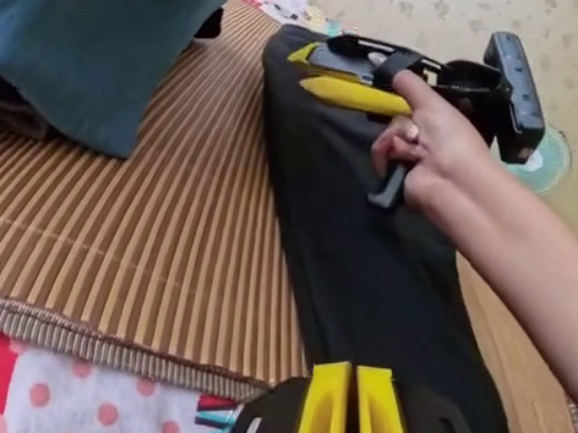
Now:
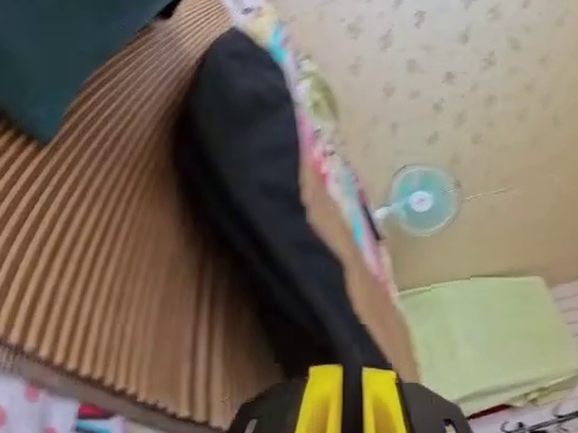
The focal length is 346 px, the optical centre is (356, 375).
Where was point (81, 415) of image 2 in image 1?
[202, 406]
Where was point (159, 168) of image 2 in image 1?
[253, 162]
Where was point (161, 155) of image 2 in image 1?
[252, 151]
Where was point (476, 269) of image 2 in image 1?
out of view
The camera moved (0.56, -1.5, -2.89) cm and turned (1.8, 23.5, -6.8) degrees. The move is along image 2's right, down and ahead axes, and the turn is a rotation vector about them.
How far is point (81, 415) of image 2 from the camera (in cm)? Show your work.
Match in image 1: (202, 406)
Lens distortion: too large to triangulate
Estimated depth ~ 16.2 cm
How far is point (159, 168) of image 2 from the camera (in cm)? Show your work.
Match in image 1: (253, 162)
Lens distortion: too large to triangulate
Estimated depth ~ 26.6 cm
